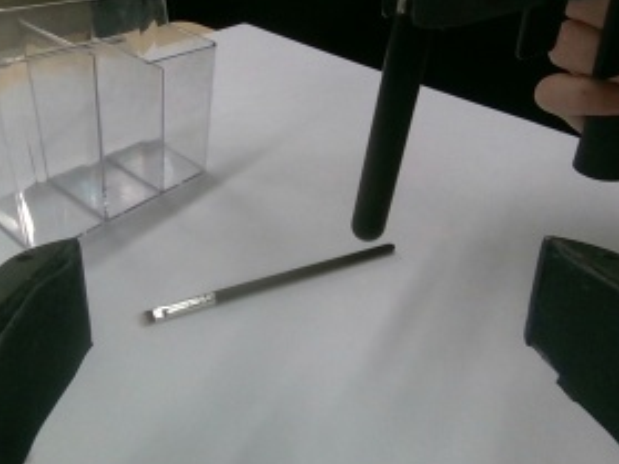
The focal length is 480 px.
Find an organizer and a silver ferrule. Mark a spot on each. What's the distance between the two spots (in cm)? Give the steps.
Organizer: pixel (78, 76), depth: about 20.9 cm
Silver ferrule: pixel (165, 311), depth: about 22.4 cm
Difference across the image: about 11.0 cm
Depth difference = 22.4 - 20.9 = 1.5 cm
Total distance = sqrt(difference across the image^2 + depth difference^2) = sqrt(11.0^2 + 1.5^2) = 11.1 cm
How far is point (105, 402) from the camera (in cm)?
18.7
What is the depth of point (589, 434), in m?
0.205
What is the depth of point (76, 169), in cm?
23.4
